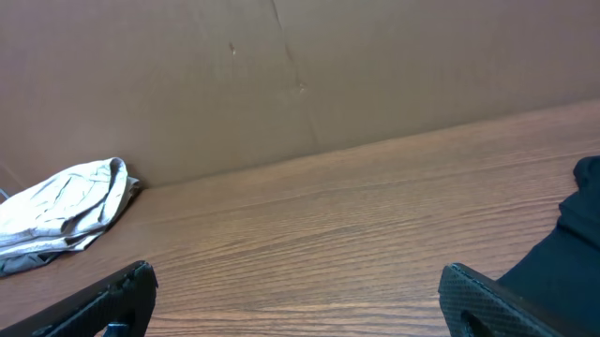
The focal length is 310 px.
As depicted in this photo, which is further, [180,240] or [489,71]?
[489,71]

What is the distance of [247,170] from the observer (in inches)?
26.92

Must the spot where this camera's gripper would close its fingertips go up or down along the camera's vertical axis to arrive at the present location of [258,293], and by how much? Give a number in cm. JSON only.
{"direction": "down", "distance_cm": 11.0}

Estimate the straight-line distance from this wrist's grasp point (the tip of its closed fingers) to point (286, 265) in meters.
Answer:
0.296

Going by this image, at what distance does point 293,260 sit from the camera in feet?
1.253

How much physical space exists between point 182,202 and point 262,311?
14.93 inches

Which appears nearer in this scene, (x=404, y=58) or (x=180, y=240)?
(x=180, y=240)

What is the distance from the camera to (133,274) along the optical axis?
83 mm

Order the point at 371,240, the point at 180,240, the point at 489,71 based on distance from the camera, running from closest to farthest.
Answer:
the point at 371,240
the point at 180,240
the point at 489,71

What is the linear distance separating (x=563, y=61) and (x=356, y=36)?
35.4cm

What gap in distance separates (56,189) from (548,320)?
0.849 m

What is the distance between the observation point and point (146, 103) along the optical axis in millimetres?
654

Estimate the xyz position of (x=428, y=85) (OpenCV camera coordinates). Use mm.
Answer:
(245, -152, 563)

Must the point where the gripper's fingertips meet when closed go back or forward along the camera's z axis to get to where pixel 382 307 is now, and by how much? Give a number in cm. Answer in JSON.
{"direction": "forward", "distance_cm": 19.3}

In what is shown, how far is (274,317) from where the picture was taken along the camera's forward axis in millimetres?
313

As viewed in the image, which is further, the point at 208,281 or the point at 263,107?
the point at 263,107

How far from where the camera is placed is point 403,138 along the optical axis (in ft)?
1.982

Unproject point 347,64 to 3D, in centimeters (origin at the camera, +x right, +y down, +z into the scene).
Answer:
(9.3, -19.2, 56.3)

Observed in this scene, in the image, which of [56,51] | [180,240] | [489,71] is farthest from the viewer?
[56,51]

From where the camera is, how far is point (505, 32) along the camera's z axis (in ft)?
1.659

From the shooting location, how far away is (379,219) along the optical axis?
0.402 metres

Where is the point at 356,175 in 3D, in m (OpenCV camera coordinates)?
(0.102, 0.014, 0.524)

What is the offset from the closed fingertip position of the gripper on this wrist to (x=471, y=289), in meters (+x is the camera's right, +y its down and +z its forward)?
(0.045, -0.003, -0.017)

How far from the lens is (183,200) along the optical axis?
64.3 cm

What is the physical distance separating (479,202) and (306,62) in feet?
1.232

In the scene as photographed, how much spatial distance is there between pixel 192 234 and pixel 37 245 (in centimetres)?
30.0

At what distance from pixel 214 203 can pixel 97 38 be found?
1.318 ft
